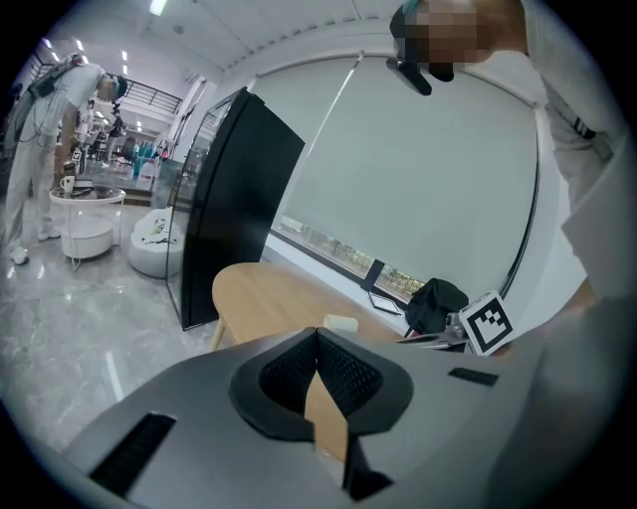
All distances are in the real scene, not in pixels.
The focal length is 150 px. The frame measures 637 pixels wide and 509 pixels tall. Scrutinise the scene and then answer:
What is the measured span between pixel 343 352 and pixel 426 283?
994mm

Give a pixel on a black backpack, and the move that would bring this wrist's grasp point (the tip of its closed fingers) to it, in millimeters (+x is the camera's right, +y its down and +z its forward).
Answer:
[438, 299], offset (691, 190, 593)

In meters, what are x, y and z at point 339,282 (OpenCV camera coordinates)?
(0.162, 0.172, 0.984)

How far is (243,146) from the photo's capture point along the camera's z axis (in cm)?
43.6

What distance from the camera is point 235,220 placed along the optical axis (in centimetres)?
56.9

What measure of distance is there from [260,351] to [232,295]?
1.176 ft

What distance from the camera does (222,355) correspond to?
6.3 centimetres

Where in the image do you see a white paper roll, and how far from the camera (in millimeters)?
[338,323], 405 millimeters

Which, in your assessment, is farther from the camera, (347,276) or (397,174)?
(347,276)

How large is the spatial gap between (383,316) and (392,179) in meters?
0.864

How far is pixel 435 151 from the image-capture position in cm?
72.6

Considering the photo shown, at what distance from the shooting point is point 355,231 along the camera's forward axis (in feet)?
3.231

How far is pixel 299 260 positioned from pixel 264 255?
275mm

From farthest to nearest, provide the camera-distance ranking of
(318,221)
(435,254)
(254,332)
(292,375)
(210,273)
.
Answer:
(318,221) → (435,254) → (210,273) → (254,332) → (292,375)

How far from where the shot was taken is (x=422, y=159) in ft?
2.529

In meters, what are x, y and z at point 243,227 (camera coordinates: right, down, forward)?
(-0.314, -0.131, 0.615)

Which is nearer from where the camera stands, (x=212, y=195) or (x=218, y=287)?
(x=218, y=287)

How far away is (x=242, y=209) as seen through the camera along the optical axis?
0.571 meters

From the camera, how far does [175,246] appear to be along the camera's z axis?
527 mm
